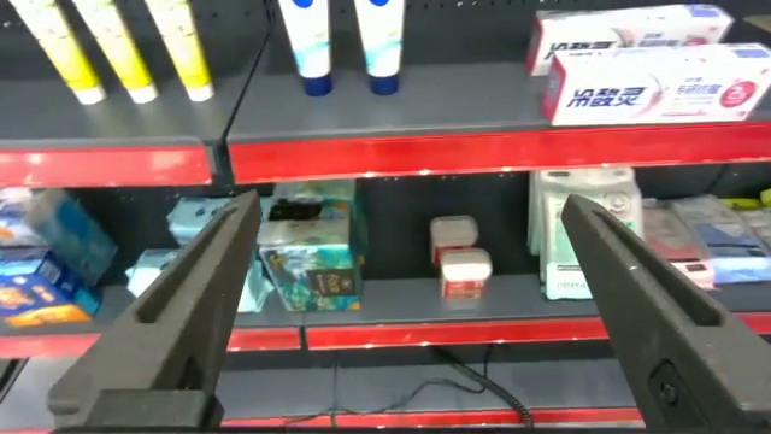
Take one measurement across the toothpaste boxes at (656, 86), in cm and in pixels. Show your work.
Physical size: about 7.1 cm
Opposite edges: (655, 47), (658, 123)
Size in the image = sqrt((658 - 655)^2 + (123 - 47)^2) = 76 px
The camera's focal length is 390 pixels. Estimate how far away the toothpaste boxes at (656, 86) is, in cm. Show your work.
Distance from the camera = focal length * physical size / size in the image = 390 * 7.1 / 76 = 36.4 cm
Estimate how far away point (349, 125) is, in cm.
39.7
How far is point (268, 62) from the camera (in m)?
0.509
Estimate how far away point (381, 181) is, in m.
0.776
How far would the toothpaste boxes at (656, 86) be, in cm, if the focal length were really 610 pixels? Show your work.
Distance from the camera = focal length * physical size / size in the image = 610 * 7.1 / 76 = 57.0 cm
